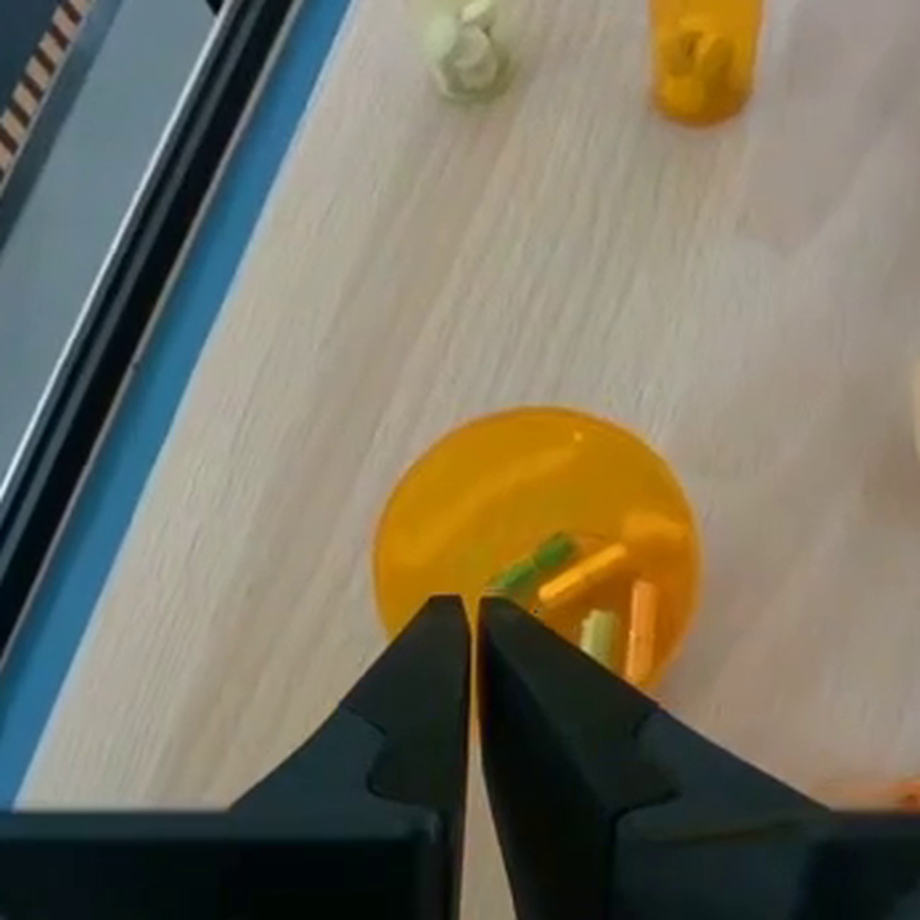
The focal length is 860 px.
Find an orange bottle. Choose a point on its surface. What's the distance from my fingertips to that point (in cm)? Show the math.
Where the fingertips would meet: at (473, 633), depth ≈ 11.0 cm
Orange bottle: at (717, 77), depth ≈ 18.3 cm
Ahead = object depth − fingertip depth = 18.3 − 11.0 = 7.3 cm
Right of the fingertips ≈ 6.0 cm
Down from the fingertips ≈ -10.6 cm
Total distance = √(ahead² + right² + down²) = √(7.3² + 6.0² + (-10.6)²) = 14.2 cm
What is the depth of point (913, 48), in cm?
18.5
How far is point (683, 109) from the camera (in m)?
0.19
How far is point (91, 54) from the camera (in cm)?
174.5
